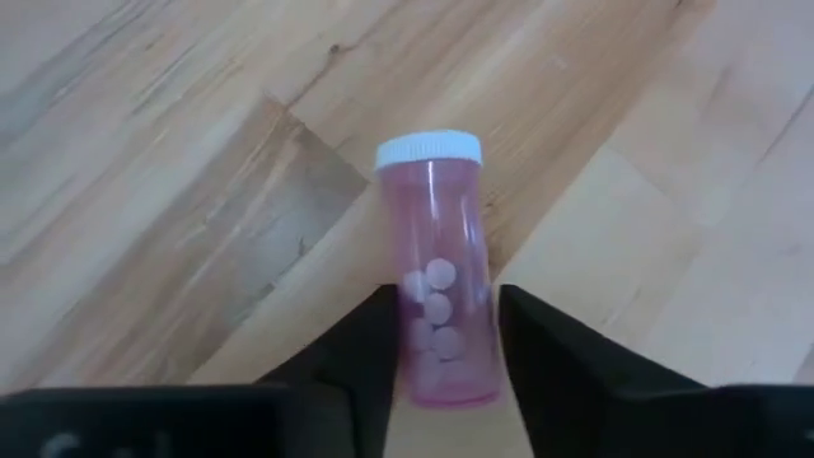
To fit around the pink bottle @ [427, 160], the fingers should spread 2.2cm.
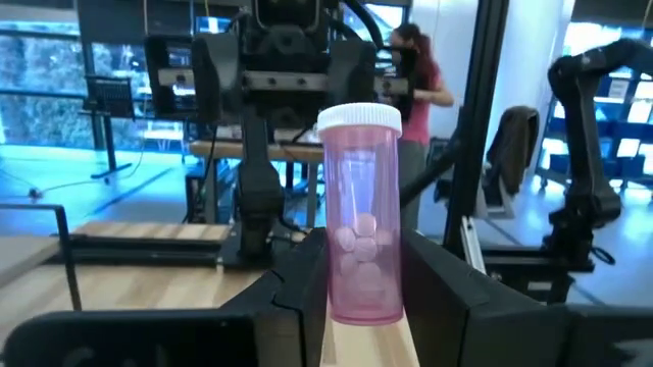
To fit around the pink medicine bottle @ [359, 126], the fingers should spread 2.1cm.
